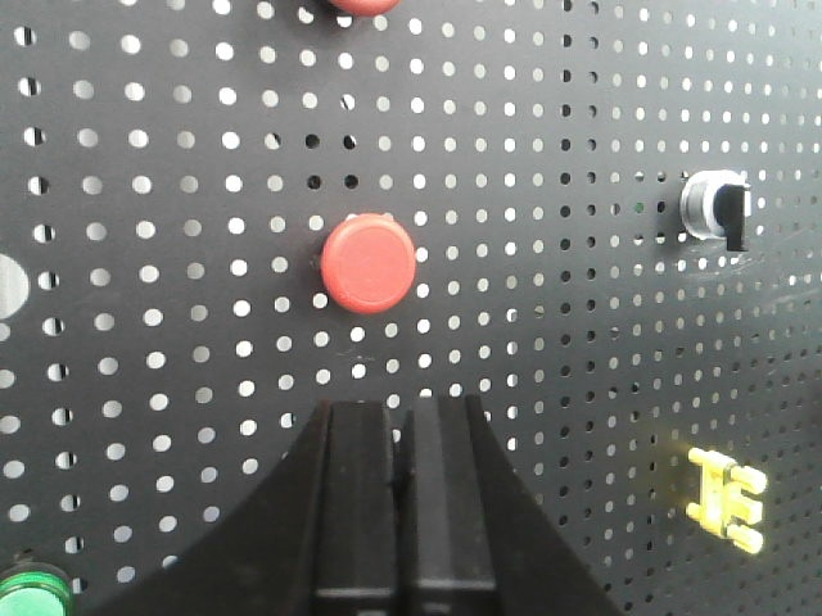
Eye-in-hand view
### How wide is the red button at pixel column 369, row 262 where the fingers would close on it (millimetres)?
38 millimetres

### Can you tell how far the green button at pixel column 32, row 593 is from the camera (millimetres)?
214 millimetres

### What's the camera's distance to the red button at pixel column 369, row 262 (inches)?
9.8 inches

